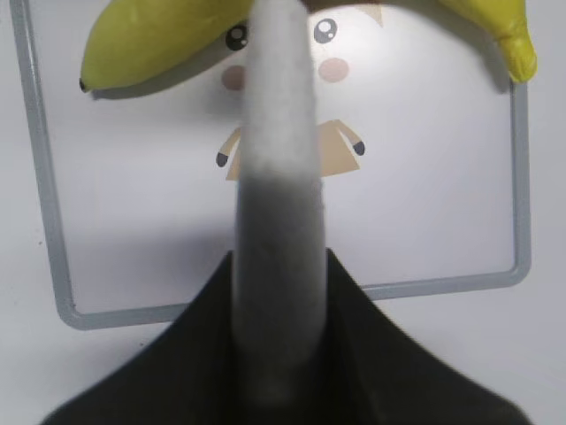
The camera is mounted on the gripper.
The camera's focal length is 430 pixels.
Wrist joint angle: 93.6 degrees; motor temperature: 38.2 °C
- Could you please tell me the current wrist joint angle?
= The wrist joint angle is 93.6 degrees.
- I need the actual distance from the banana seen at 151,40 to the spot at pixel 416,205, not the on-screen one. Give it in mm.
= 130
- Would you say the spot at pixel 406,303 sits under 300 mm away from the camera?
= yes
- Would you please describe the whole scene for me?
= A white board with rounded corners, a grey border and a cartoon character printed on it rests on a pale surface. Yellow, banana-like fruit can be seen at the top left and top right. A blurry, pale, elongated shape with a dark base runs up the middle of the view, hiding part of the cartoon.
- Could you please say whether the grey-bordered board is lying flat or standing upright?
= The board is lying flat.
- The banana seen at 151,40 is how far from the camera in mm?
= 157
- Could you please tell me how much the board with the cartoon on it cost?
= Sorry, the photo can't show that.
